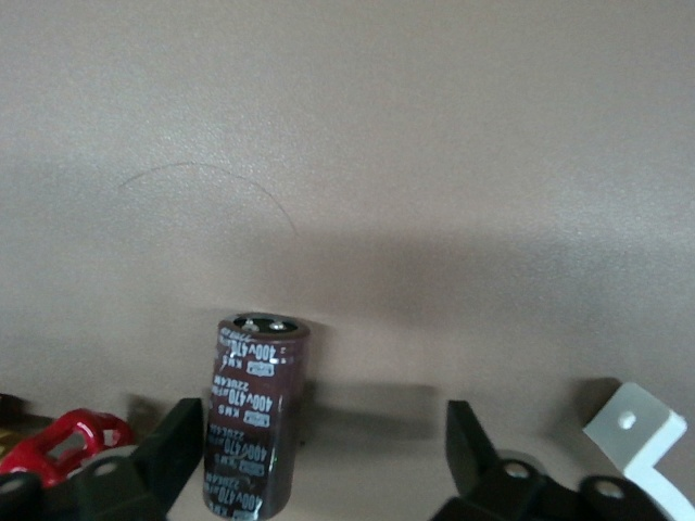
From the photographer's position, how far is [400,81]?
0.144m

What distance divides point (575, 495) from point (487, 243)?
8.0 cm

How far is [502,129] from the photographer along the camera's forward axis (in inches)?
5.70

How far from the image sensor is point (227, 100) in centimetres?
14.5

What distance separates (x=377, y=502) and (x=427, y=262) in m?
0.094

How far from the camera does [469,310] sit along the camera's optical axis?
152 mm

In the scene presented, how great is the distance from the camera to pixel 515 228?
0.148 meters

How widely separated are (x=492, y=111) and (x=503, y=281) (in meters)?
0.060

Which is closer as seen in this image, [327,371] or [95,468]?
[95,468]

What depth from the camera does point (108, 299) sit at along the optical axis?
153 millimetres

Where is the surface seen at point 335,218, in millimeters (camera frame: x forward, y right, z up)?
(149, -6, 16)

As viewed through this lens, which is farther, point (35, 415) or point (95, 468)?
point (35, 415)

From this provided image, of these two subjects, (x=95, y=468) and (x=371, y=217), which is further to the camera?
(x=371, y=217)

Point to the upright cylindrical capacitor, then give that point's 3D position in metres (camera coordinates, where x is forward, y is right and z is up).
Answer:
(253, 414), at (0.128, -0.030, -0.046)

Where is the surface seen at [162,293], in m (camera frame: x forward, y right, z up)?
(0.152, -0.069, -0.010)

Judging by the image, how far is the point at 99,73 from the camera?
144 millimetres

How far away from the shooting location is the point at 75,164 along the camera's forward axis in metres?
0.148

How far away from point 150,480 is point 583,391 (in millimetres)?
147
